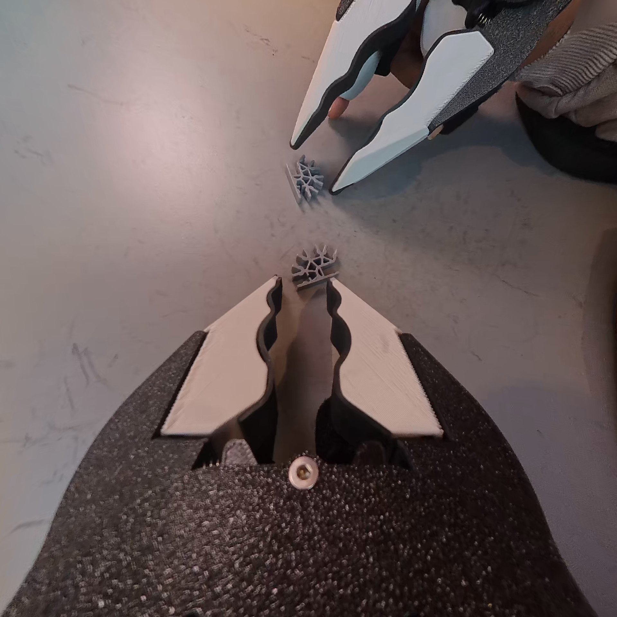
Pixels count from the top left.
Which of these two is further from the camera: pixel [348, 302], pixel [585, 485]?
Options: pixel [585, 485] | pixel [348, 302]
pixel [585, 485]
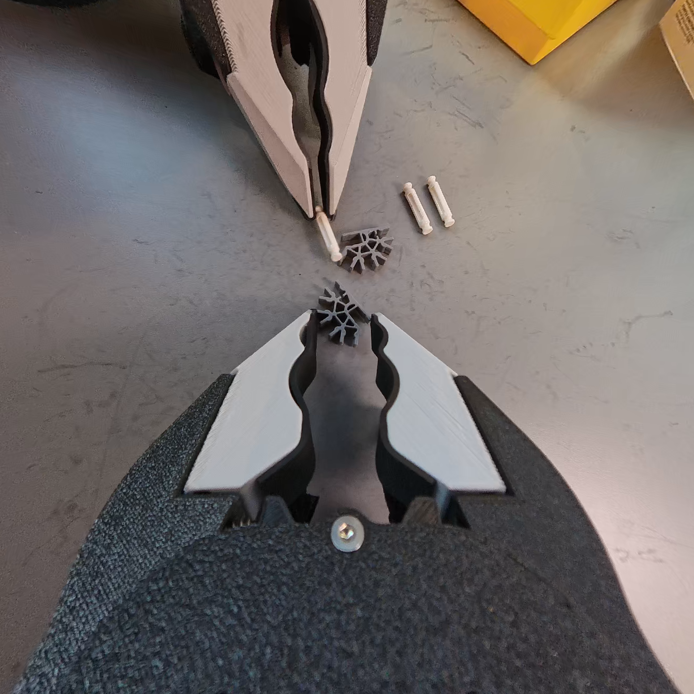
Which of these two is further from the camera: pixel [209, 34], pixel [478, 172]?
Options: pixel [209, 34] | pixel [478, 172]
pixel [478, 172]
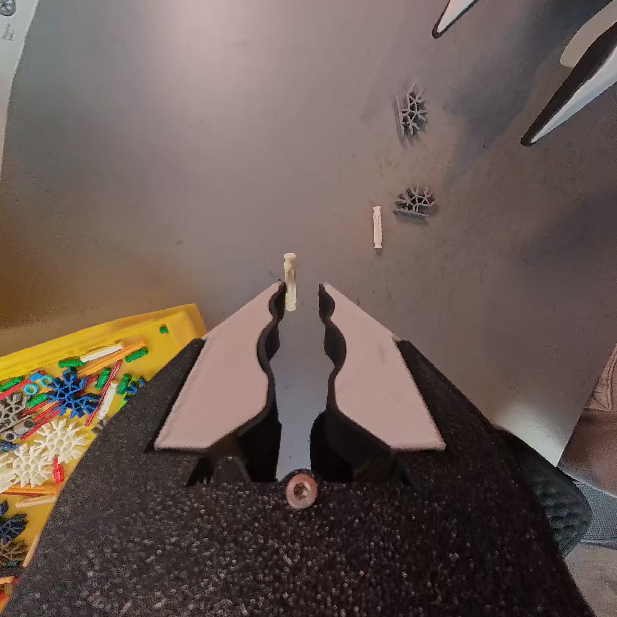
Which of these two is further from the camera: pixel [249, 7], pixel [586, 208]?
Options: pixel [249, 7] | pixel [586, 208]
pixel [586, 208]
